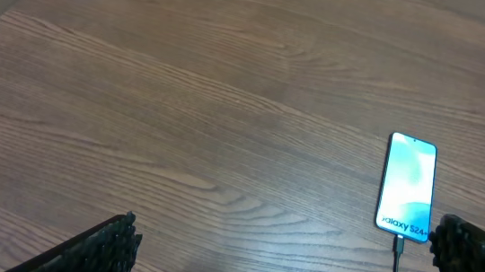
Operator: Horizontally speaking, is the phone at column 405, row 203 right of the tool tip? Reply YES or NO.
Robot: YES
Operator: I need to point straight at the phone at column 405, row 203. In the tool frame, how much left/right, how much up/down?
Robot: Right by 18.8 centimeters; down by 21.0 centimeters
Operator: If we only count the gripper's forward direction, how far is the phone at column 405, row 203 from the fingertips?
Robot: Roughly 26.1 centimeters
